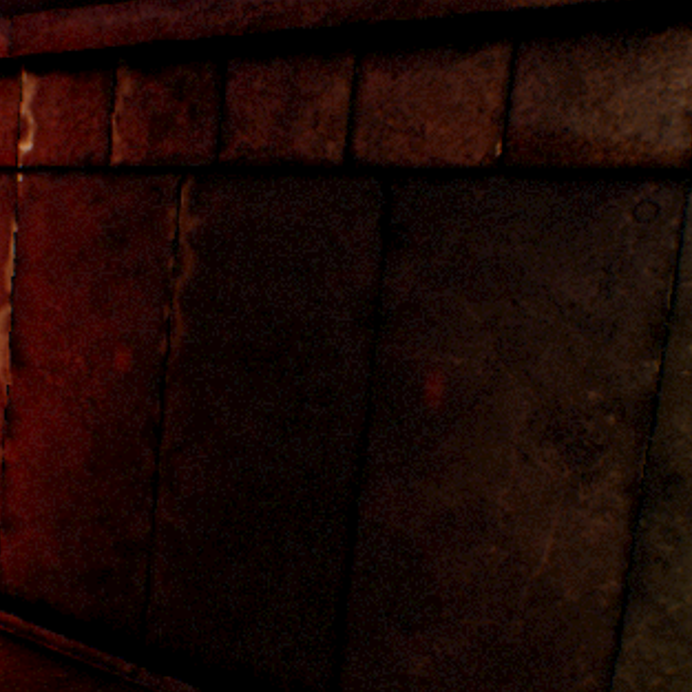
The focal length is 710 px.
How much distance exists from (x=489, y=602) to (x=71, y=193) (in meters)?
5.33

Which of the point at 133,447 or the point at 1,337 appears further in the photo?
the point at 1,337

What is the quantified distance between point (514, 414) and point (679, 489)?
1.16 m

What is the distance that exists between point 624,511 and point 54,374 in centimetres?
534

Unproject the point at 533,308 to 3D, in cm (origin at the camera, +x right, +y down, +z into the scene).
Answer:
(133, -26, 538)

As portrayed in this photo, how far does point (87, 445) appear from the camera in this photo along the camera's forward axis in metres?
6.85

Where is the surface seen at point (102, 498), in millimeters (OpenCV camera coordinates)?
(-2460, 1539, 6806)

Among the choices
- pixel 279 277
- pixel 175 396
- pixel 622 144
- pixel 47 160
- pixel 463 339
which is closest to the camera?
pixel 622 144

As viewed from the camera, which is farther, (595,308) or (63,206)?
(63,206)

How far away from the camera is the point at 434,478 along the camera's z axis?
568 cm

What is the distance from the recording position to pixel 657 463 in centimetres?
513

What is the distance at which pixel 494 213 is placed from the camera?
17.9 ft

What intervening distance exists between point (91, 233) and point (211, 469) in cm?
262

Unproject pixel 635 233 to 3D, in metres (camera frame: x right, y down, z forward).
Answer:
(1.93, -0.76, 5.15)

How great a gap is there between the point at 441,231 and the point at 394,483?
2.02 m

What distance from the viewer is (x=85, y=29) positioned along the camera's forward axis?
6488mm

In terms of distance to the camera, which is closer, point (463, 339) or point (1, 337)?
point (463, 339)

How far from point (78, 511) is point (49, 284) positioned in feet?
7.75

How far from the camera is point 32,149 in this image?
696 cm

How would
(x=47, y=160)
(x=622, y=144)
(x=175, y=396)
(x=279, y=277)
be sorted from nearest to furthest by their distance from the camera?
1. (x=622, y=144)
2. (x=279, y=277)
3. (x=175, y=396)
4. (x=47, y=160)

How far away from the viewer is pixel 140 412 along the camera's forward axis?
6.60 meters

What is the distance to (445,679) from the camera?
18.6 ft

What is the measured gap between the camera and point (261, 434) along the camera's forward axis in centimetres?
618
